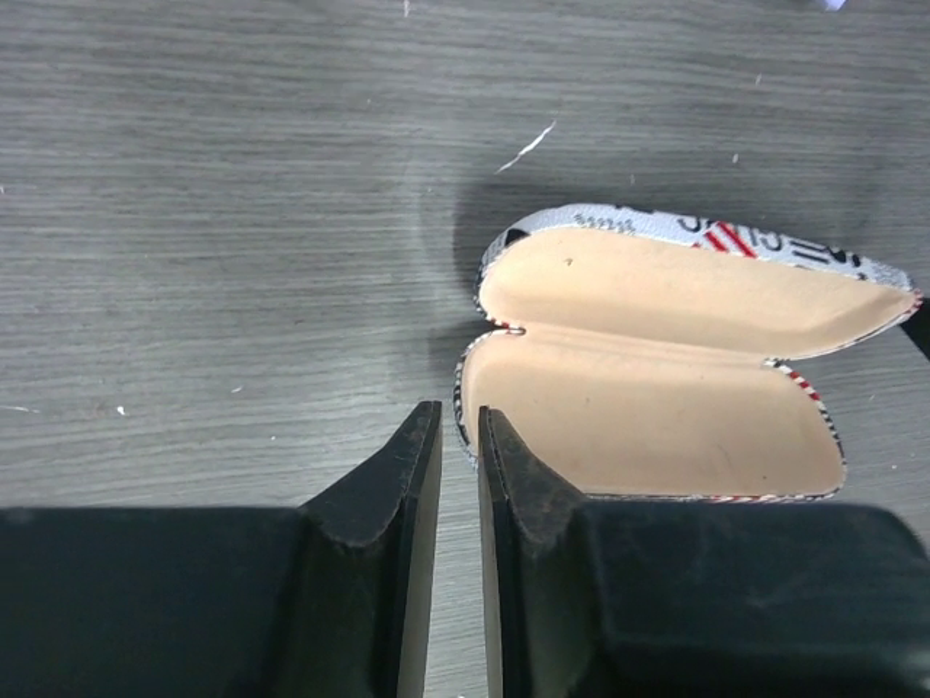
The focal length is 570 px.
> What's the sideways correction so the jaws line up with the case at pixel (641, 345)?
7.0 centimetres to the right
